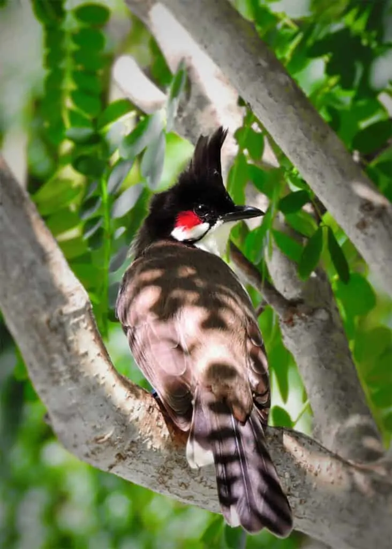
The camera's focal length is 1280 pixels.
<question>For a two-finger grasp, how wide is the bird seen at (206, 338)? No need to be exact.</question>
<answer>I'd say 0.06 m.</answer>
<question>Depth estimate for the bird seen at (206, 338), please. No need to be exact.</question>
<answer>0.56 m.</answer>
